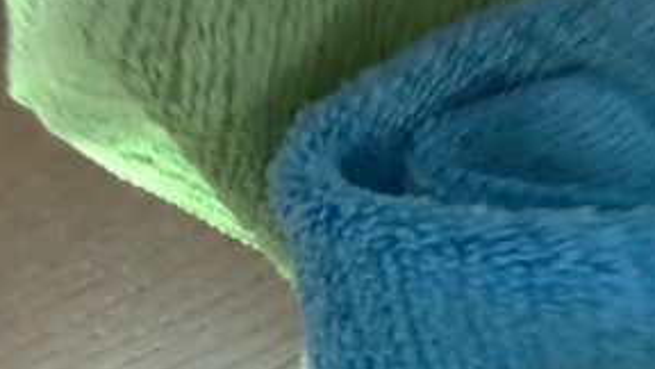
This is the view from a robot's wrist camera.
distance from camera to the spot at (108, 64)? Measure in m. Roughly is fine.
around 0.12 m
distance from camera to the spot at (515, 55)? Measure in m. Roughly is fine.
around 0.11 m
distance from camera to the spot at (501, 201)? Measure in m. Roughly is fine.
around 0.10 m
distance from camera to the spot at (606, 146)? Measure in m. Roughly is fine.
around 0.11 m
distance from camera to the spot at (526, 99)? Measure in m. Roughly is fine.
around 0.11 m
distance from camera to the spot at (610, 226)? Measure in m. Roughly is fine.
around 0.09 m
